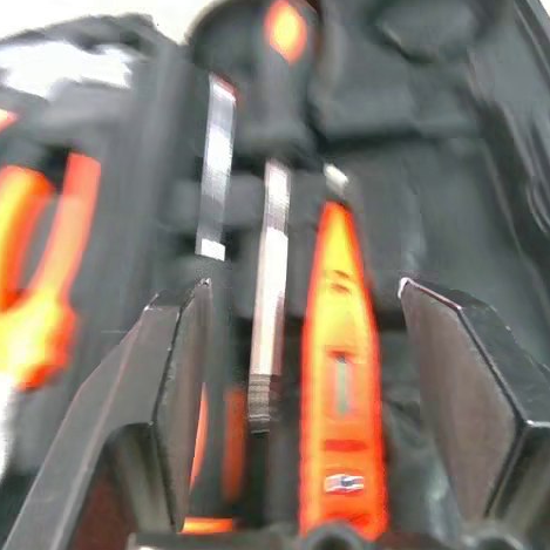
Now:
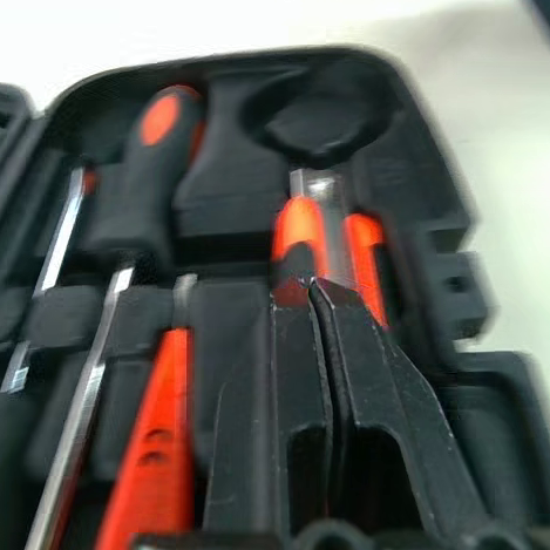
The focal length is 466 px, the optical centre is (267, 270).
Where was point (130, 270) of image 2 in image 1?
[283, 162]
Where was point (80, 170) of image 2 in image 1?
[218, 83]
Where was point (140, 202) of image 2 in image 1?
[285, 105]
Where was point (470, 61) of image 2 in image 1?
out of view
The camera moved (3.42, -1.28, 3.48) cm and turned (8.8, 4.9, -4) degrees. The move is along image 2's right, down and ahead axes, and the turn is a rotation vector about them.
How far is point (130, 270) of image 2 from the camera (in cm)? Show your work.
In image 1: (283, 162)
Lens distortion: small
Without the rotation = (283, 162) rotated by (-8.8, -4.9, 4) degrees = (248, 235)
Shift in x = 248 - 130 = 118 px
Pixels from centre = 248 - 267 = -19 px
Depth = (focal length × move right - pixels from centre × move ahead) / shift = (466 × 3.42 - (-19) × 3.48) / 118 = (1593.72 - (-66.12)) / 118 = 1659.84 / 118 = 14.1 cm
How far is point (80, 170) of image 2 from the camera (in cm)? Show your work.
In image 1: (218, 83)
Lens distortion: small
Without the rotation = (218, 83) rotated by (-8.8, -4.9, 4) degrees = (191, 156)
Shift in x = 191 - 80 = 111 px
Pixels from centre = 191 - 267 = -76 px
Depth = (focal length × move right - pixels from centre × move ahead) / shift = (466 × 3.42 - (-76) × 3.48) / 111 = (1593.72 - (-264.48)) / 111 = 1858.2 / 111 = 16.7 cm
